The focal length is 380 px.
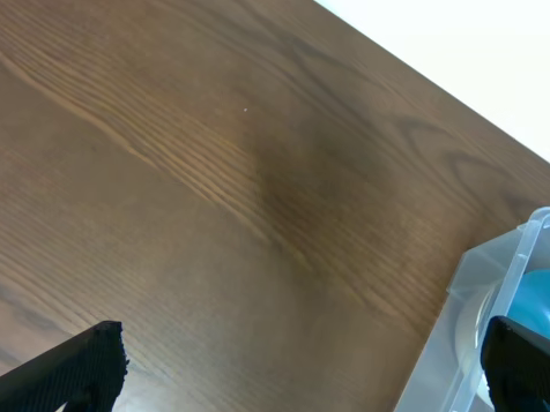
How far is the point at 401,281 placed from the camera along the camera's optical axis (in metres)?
0.462

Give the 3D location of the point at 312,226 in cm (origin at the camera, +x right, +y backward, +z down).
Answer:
(4.7, -46.1, 2.6)

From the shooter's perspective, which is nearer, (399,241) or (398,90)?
(399,241)

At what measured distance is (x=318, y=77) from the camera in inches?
20.66

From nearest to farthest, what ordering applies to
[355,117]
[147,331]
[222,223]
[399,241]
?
[147,331], [222,223], [399,241], [355,117]

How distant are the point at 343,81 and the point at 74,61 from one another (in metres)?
0.348

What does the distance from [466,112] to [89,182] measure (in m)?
0.529

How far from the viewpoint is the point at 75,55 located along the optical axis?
0.470m

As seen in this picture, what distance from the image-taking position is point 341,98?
523mm

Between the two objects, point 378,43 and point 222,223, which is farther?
point 378,43

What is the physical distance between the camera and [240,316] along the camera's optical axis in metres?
0.417

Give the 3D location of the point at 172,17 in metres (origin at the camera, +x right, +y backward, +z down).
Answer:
(-0.137, -0.510, -0.254)

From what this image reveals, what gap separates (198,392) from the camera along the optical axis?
0.388 meters

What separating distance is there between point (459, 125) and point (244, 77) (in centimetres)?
32.4

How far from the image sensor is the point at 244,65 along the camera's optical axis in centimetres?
50.9

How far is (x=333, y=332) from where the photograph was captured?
42.9 centimetres

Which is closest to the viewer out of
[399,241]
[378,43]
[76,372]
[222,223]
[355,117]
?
[76,372]

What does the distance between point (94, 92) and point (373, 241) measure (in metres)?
0.388

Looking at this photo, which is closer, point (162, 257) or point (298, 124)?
point (162, 257)

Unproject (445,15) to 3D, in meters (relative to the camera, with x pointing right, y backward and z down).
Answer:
(0.221, -0.470, -0.247)

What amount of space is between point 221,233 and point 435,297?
0.279 metres

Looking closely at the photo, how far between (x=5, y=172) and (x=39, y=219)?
0.066 meters

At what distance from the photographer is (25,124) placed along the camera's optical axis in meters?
0.435
